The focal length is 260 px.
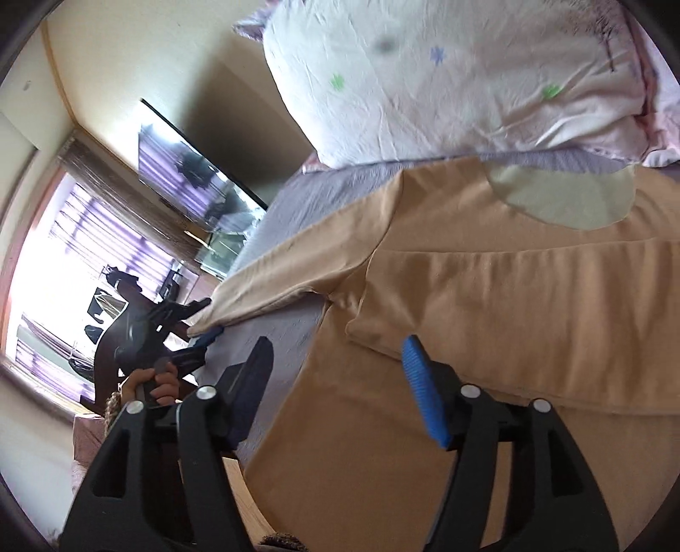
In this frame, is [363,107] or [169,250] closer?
[363,107]

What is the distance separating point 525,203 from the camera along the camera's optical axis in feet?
0.63

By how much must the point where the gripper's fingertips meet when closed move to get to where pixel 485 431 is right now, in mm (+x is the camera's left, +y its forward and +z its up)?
(-40, -73, -7)

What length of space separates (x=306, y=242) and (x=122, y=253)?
10.015ft

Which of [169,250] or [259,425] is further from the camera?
[169,250]

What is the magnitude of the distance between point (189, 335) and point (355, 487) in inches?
18.20

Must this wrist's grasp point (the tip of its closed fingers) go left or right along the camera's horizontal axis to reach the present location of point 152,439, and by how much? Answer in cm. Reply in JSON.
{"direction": "left", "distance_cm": 6.1}

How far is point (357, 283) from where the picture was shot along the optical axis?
0.816 feet

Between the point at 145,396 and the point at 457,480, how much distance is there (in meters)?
0.35

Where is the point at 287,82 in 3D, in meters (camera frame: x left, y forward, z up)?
(0.082, 0.318, 0.305)

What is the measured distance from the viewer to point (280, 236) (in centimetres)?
43.3

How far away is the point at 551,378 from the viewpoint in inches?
4.68

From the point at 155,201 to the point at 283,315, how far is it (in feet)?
9.10

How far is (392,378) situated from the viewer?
19.2 centimetres

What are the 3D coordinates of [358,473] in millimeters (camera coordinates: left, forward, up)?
(-13, 162, -151)

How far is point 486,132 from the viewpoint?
0.21 metres

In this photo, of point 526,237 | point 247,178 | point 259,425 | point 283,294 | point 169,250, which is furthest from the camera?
point 169,250

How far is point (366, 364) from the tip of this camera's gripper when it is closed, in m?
0.09

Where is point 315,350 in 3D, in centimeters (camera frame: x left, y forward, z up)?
(2.5, 25.0, -7.1)

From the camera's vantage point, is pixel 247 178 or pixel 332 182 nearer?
pixel 332 182

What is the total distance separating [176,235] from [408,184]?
268.5 cm

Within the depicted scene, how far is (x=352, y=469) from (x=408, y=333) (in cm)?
12.1

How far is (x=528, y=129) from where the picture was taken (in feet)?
0.60

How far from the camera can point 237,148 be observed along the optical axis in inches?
27.95

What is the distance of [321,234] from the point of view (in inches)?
13.80

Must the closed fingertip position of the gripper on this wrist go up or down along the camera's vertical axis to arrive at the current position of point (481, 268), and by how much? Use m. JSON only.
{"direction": "up", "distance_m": 0.044}

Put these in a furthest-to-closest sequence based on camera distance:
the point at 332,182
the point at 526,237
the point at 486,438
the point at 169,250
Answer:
the point at 169,250 > the point at 332,182 > the point at 526,237 > the point at 486,438
